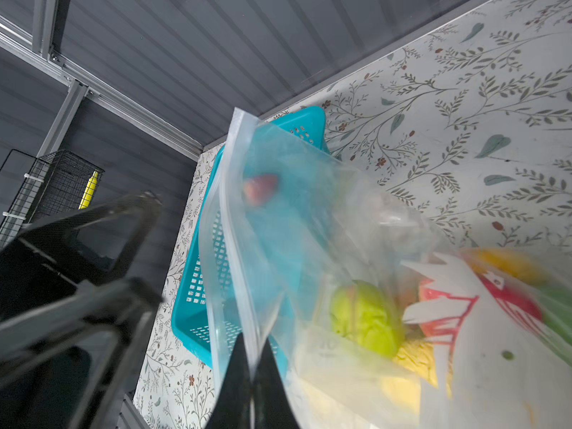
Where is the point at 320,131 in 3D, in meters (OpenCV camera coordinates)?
(0.043, -0.103, 0.325)

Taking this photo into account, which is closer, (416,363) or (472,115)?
(416,363)

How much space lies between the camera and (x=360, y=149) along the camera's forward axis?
15.93 inches

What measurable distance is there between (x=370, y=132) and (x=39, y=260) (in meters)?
0.420

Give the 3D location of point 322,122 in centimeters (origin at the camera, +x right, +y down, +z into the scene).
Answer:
(4.5, -11.5, 32.7)

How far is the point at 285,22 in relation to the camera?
437 millimetres

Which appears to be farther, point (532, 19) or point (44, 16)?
point (44, 16)

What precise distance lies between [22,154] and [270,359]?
0.755m

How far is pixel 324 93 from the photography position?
499 mm

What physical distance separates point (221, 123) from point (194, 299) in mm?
503

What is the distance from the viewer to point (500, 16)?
33.9 cm

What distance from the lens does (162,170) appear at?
29.74 inches

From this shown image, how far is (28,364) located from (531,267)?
0.340 m

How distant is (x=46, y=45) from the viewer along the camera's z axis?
47.9 cm

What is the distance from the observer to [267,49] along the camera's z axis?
487 mm

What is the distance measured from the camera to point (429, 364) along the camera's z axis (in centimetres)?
22.4

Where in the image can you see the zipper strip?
(234, 207)

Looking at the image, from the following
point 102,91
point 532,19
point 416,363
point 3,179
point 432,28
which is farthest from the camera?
point 102,91
